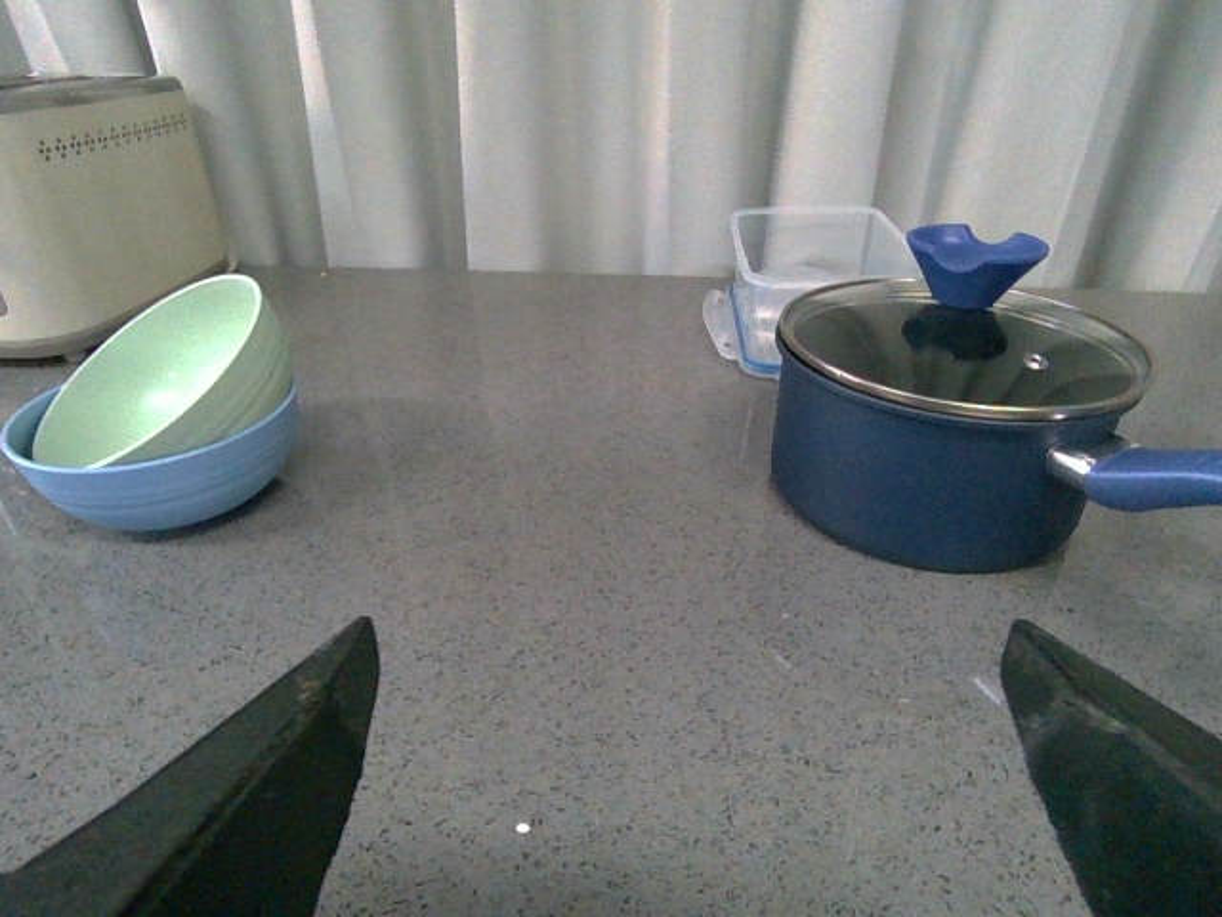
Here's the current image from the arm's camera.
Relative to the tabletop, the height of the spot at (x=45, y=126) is 16.3 centimetres.
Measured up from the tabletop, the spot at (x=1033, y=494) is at 4.8 centimetres.
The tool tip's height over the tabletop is 15.6 centimetres.
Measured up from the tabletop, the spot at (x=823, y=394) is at 7.7 centimetres.
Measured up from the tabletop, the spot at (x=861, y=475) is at 4.5 centimetres.
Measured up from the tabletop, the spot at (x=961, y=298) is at 11.4 centimetres.
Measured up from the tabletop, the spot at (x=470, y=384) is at 0.0 centimetres.
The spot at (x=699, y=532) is 0.0 centimetres above the tabletop.
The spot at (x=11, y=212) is 11.3 centimetres above the tabletop.
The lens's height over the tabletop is 22.6 centimetres.
